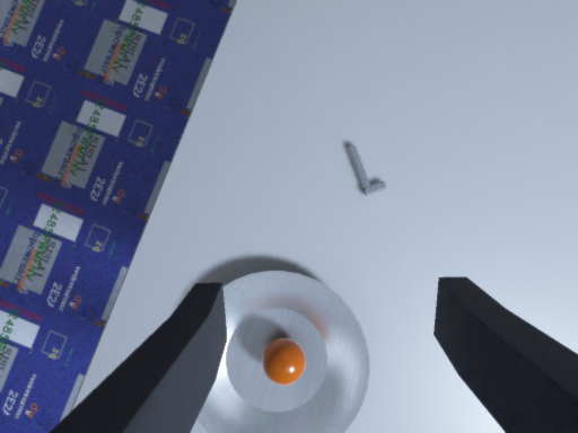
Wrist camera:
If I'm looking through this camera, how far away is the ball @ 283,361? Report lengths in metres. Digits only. 0.318
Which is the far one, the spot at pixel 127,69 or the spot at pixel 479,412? spot at pixel 127,69
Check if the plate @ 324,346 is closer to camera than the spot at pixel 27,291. Yes.
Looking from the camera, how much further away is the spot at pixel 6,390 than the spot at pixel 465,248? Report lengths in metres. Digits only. 0.872
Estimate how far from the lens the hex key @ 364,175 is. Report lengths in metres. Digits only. 0.359
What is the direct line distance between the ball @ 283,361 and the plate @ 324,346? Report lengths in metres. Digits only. 0.054
